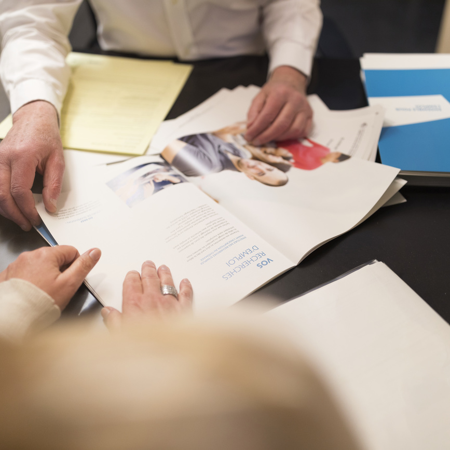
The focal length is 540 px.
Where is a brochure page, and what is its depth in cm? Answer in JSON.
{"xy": [158, 233], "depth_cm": 56.5}
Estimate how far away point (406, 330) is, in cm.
46.9
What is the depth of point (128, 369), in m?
0.303
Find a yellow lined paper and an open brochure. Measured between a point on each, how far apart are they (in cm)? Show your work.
Yellow lined paper: at (114, 103), depth: about 78.5 cm
Open brochure: at (215, 208), depth: about 59.1 cm
Gap in the image plane: about 22.9 cm
Depth gap = 78.5 - 59.1 = 19.4 cm
Straight-line distance = sqrt(gap in the image plane^2 + depth gap^2) = sqrt(22.9^2 + 19.4^2) = 30.0 cm
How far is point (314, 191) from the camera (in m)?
0.614
